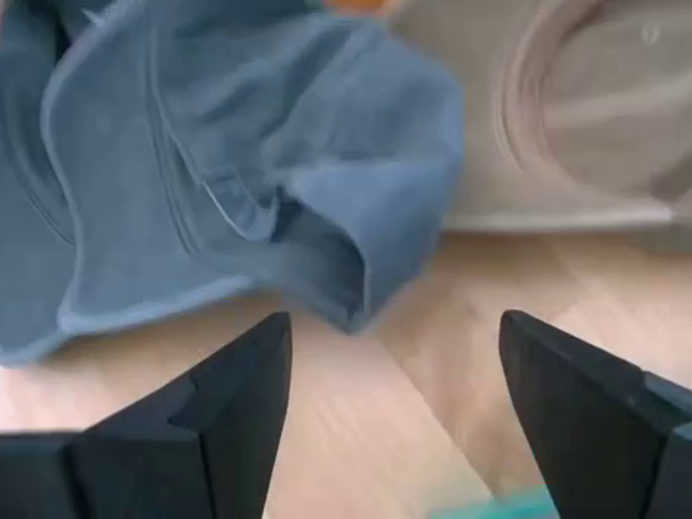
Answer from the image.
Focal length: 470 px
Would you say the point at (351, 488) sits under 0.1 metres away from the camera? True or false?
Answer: False.
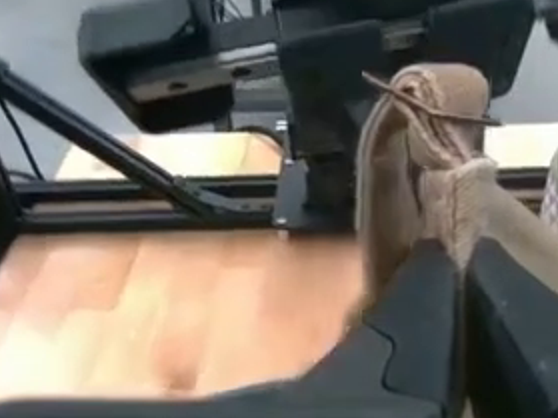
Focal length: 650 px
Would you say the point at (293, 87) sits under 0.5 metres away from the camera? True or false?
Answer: True.
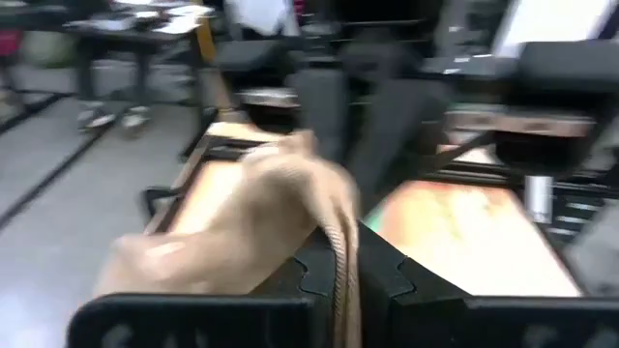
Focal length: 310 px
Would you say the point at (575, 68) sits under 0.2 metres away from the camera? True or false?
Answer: True.
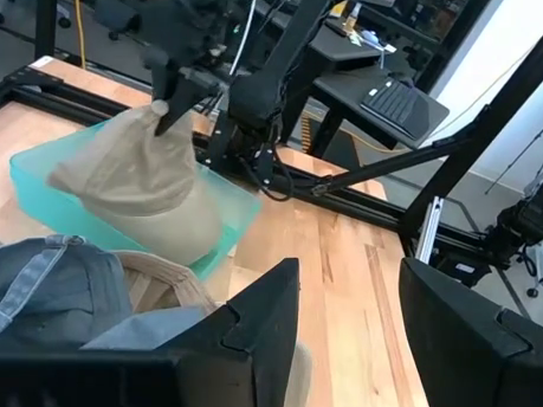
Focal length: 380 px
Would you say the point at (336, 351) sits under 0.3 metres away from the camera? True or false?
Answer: False.
